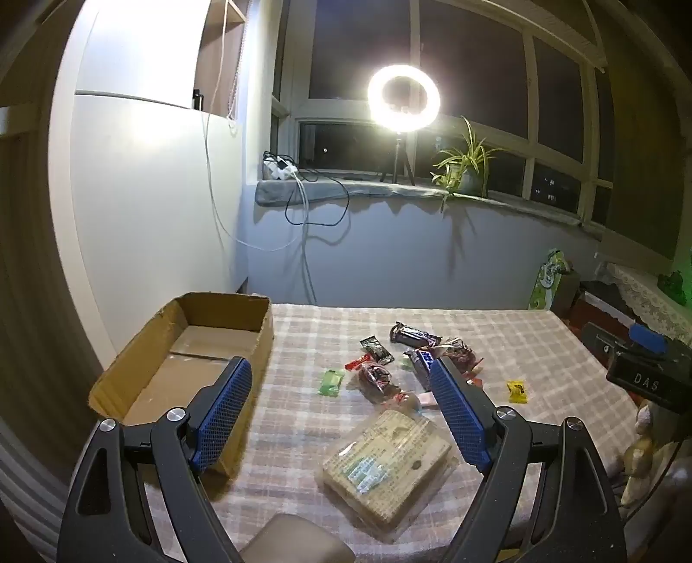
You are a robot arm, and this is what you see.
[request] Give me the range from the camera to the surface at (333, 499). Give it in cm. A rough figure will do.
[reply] Close to 18 cm.
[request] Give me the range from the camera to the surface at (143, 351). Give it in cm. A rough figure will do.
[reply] Close to 27 cm.
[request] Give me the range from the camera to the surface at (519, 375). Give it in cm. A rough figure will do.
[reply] Close to 32 cm.
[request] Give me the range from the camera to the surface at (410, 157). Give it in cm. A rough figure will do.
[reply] Close to 138 cm.
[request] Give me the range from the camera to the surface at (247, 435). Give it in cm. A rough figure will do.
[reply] Close to 23 cm.
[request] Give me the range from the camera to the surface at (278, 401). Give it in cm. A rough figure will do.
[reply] Close to 29 cm.
